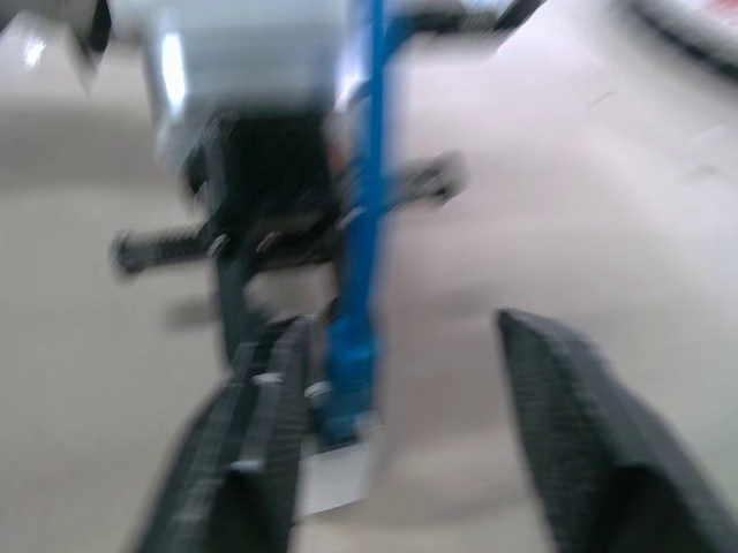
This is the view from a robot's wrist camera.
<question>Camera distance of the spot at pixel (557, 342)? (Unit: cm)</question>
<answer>Approximately 7.7 cm.</answer>
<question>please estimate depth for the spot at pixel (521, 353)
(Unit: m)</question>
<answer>Roughly 0.090 m from the viewpoint.</answer>
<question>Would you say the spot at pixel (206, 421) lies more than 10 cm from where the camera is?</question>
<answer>No.</answer>
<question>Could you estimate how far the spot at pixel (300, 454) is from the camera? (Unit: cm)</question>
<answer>About 8.7 cm.</answer>
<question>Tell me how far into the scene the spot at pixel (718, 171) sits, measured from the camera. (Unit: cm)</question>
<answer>It's about 25.1 cm away.</answer>
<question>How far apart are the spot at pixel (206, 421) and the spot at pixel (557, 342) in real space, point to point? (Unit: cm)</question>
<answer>~5.8 cm</answer>
